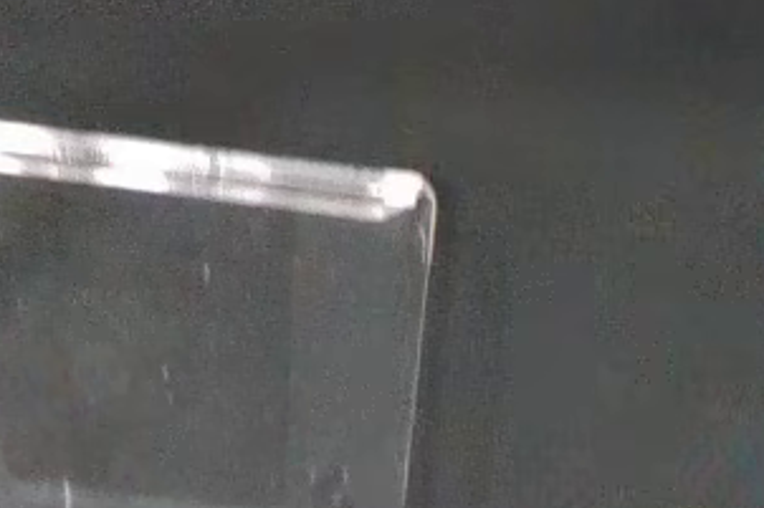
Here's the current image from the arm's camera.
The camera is 27.9 centimetres above the table.
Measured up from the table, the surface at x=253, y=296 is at 0.0 centimetres.
